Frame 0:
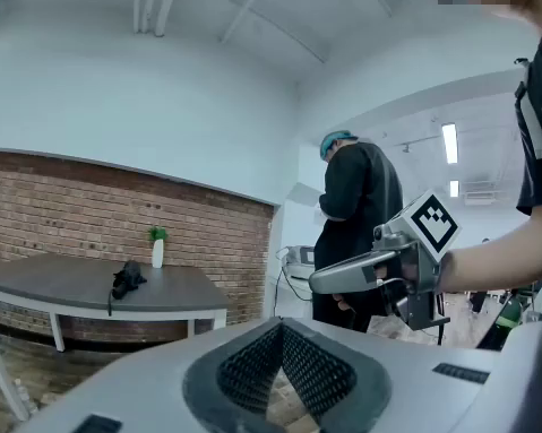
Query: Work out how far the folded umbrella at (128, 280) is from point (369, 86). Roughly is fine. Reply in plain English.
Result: In the real scene, the folded umbrella at (128, 280) and point (369, 86) are separated by 2.15 metres, point to point.
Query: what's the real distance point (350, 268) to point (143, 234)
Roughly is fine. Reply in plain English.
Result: The segment joining point (350, 268) and point (143, 234) has a length of 1.44 metres.
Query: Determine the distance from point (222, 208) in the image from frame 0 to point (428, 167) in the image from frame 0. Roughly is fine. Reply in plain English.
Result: A string stretched from point (222, 208) in the image from frame 0 to point (428, 167) in the image from frame 0 would measure 4.04 metres.
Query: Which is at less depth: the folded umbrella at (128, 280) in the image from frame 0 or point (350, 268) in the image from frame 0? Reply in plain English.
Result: Of the folded umbrella at (128, 280) in the image from frame 0 and point (350, 268) in the image from frame 0, the camera is closer to point (350, 268) in the image from frame 0.
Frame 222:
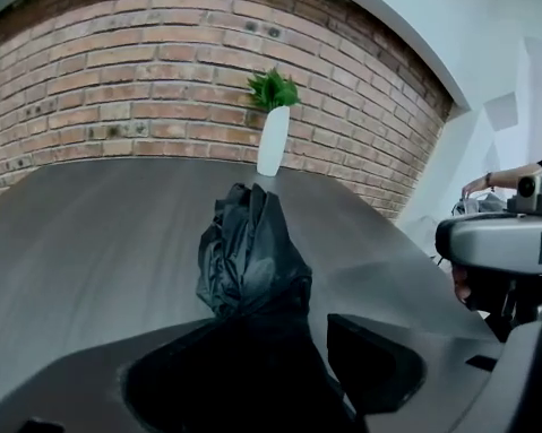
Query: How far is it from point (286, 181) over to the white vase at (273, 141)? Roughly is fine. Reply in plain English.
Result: Taking depth into account, point (286, 181) and the white vase at (273, 141) are 0.12 metres apart.
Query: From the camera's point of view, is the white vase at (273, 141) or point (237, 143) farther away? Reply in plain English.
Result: Between point (237, 143) and the white vase at (273, 141), the greater distance from the camera belongs to point (237, 143).
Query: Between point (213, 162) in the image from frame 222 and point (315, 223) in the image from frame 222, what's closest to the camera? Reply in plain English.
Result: Of point (213, 162) in the image from frame 222 and point (315, 223) in the image from frame 222, the lower depth value goes to point (315, 223) in the image from frame 222.
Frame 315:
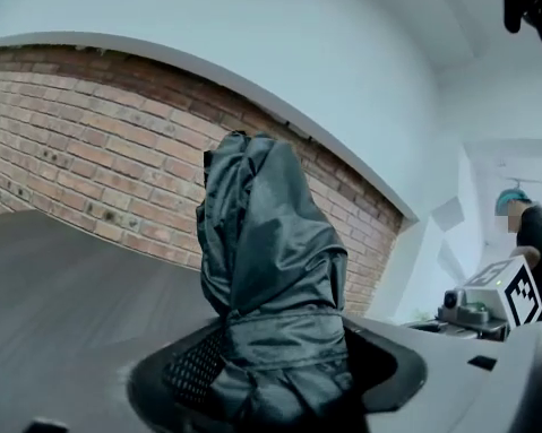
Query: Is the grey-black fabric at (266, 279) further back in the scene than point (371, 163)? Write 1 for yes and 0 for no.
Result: 0
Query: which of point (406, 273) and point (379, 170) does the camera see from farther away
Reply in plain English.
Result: Comparing point (406, 273) with point (379, 170), the object at greater depth is point (406, 273).
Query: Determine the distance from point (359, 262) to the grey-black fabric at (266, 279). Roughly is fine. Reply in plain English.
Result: distance from point (359, 262) to the grey-black fabric at (266, 279) is roughly 1.03 metres
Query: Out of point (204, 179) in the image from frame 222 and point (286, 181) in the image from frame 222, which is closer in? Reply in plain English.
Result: Comparing how far point (204, 179) in the image from frame 222 and point (286, 181) in the image from frame 222 are from the camera, the nearer is point (204, 179) in the image from frame 222.
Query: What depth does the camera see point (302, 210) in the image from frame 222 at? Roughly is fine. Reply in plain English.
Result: The camera sees point (302, 210) in the image from frame 222 at a depth of 0.38 metres.
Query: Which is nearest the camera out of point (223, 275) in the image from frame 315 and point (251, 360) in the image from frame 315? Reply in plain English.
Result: Between point (223, 275) in the image from frame 315 and point (251, 360) in the image from frame 315, the one that comes first in depth is point (251, 360) in the image from frame 315.
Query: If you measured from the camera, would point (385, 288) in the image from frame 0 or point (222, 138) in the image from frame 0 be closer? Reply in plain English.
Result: Comparing how far point (385, 288) in the image from frame 0 and point (222, 138) in the image from frame 0 are from the camera, the nearer is point (385, 288) in the image from frame 0.
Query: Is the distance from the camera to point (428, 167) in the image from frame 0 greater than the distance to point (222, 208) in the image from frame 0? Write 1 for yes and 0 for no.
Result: 1
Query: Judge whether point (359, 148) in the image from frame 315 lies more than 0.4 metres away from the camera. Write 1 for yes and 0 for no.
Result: 1
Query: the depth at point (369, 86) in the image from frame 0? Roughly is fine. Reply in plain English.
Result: Point (369, 86) in the image from frame 0 lies at roughly 1.21 metres from the camera.
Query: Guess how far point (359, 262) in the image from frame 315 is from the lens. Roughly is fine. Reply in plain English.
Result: Point (359, 262) in the image from frame 315 has a depth from the camera of 0.93 metres.
